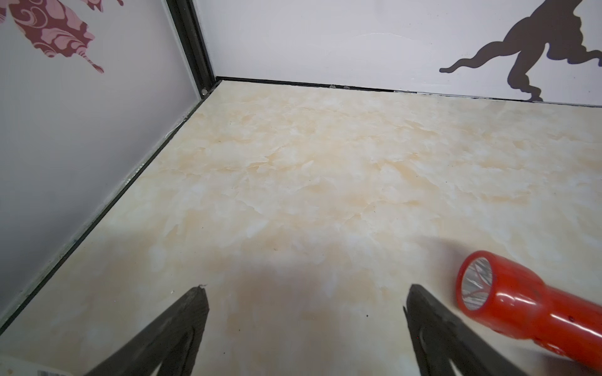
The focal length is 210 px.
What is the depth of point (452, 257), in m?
0.184
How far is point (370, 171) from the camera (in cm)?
25.1
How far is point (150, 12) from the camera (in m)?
0.318
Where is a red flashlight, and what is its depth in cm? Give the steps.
Location: (502, 295)
Opposite edges: (522, 338), (545, 284)
Span in pixels = sqrt((545 - 522)**2 + (338 - 284)**2) = 59 px
Physical span ~ 3.5 cm
Depth = focal length * physical span / span in pixels = 210 * 3.5 / 59 = 12.5 cm
